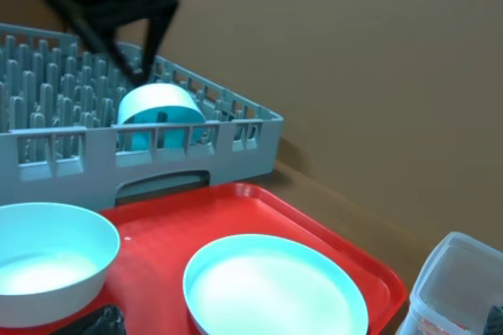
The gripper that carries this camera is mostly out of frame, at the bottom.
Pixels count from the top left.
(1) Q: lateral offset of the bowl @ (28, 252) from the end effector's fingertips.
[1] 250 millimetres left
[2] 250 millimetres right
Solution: [1]
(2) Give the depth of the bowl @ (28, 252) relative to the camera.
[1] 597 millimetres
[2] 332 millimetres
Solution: [2]
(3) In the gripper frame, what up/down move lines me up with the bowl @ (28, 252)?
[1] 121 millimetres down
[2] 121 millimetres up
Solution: [1]
